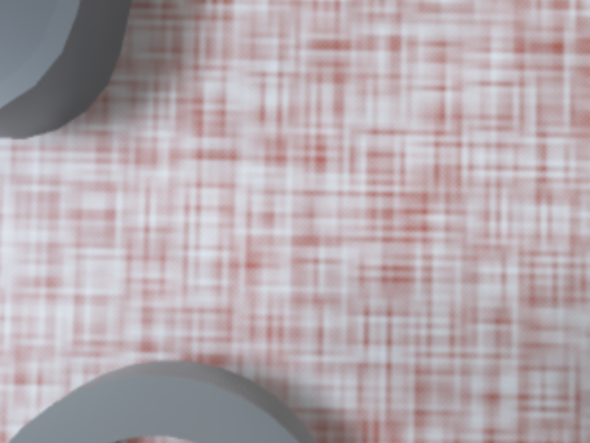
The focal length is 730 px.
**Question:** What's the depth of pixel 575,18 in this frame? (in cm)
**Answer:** About 23.3 cm from the camera.

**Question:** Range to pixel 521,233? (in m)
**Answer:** The camera is 0.233 m from pixel 521,233.

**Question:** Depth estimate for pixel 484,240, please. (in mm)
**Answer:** Approximately 233 mm.

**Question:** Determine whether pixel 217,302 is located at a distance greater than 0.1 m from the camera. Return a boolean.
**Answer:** true

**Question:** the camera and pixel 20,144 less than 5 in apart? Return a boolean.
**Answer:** false

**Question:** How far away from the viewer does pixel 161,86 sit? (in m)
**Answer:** That's 0.237 m.

